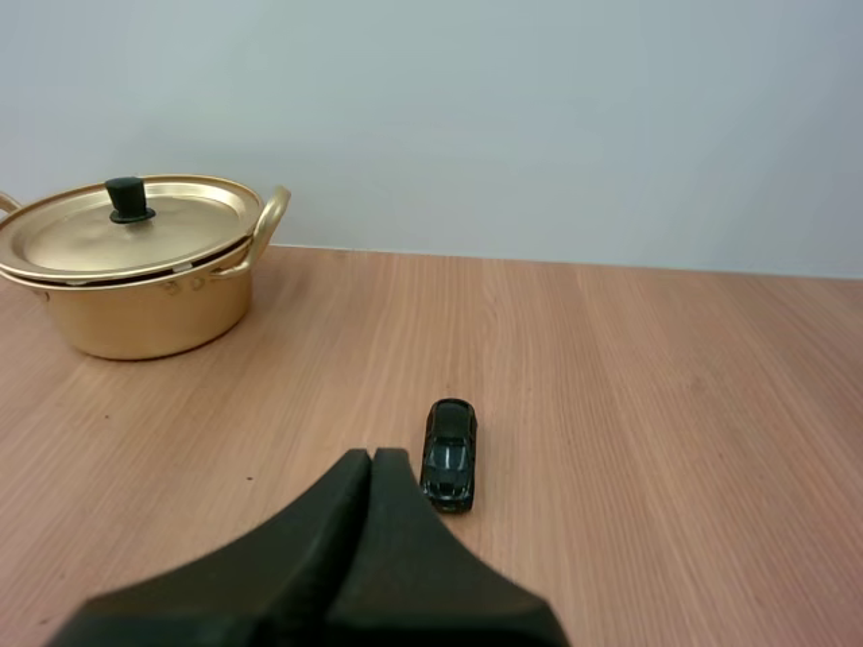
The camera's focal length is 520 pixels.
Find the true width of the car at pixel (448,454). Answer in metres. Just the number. 0.026
